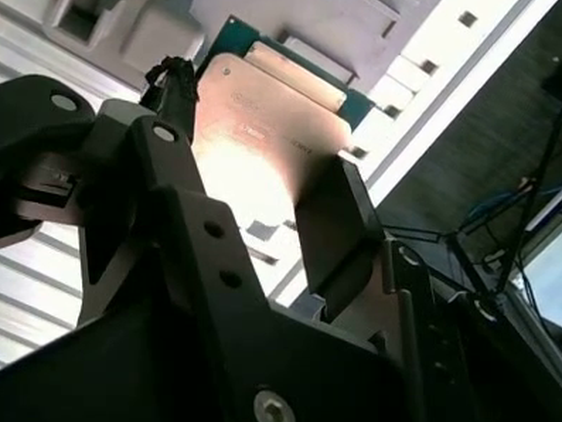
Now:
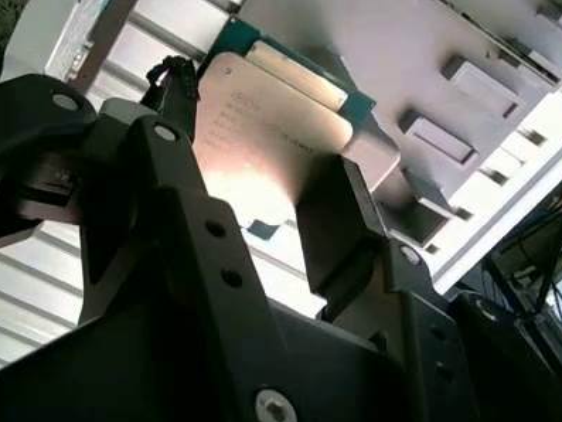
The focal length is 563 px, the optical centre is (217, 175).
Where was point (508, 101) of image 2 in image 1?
[386, 18]
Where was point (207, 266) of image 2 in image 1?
on the gripper
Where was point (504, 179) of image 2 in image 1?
[397, 112]
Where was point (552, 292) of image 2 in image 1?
[519, 274]
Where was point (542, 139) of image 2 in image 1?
[434, 67]
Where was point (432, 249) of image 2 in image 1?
hidden
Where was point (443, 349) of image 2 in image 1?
on the gripper
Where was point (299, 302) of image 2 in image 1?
hidden
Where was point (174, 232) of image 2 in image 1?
on the gripper
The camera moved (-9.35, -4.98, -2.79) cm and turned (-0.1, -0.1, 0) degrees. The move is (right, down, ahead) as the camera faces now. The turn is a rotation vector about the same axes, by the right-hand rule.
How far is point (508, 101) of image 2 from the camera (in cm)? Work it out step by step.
Same point in image 1: (386, 18)
Lens distortion: small
Corrected for the turn = (386, 18) rotated by (0.1, 0.1, 0) degrees = (387, 17)
Parallax in x = 387 − 508 = -121 px
Pixels from centre = 387 − 217 = 170 px
Depth = (focal length × move right − pixels from centre × move ahead) / parallax = (563 × (-9.35) − 170 × (-2.79)) / (-121) = (-5264.05 − (-474.3)) / (-121) = -4789.75 / (-121) = 39.6 cm
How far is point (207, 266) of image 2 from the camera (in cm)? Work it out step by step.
Same point in image 1: it moves with the camera, so can't triangulate
Depth by eye ≈ 8.0 cm
